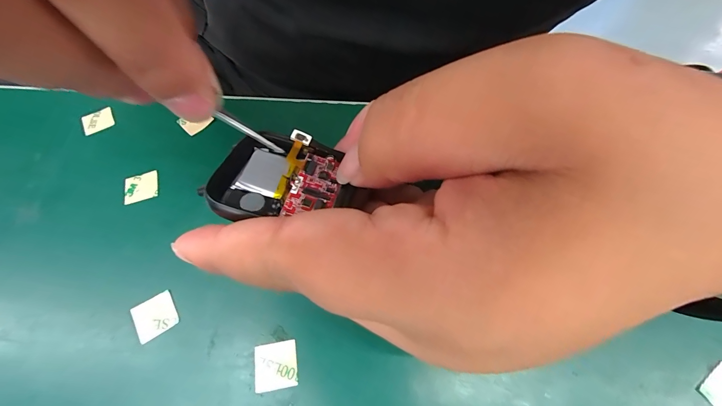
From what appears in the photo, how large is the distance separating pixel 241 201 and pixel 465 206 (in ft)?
0.214

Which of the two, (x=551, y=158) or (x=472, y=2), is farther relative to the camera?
(x=472, y=2)

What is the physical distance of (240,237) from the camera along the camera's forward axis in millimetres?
78

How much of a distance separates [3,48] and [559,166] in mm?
107

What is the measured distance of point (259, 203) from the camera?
0.093m

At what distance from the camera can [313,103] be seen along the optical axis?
0.564 ft

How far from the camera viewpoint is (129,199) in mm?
148

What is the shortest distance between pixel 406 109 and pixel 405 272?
3.7cm

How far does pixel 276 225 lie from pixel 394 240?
0.103 ft

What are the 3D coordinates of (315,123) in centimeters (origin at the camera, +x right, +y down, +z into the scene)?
(-2.7, -4.6, 17.8)

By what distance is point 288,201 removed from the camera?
9.7 cm

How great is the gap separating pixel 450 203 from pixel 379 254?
0.059ft

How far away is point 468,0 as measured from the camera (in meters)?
0.169

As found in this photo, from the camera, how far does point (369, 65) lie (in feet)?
0.775

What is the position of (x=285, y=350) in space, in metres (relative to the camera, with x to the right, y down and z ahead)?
(-0.028, 0.055, 0.116)

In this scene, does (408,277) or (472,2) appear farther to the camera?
(472,2)

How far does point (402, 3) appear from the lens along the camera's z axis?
17.7cm

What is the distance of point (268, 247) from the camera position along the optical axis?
0.072 m

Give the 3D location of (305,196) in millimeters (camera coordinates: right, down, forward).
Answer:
(-18, -2, 99)

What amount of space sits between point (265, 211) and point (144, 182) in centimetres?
10.0
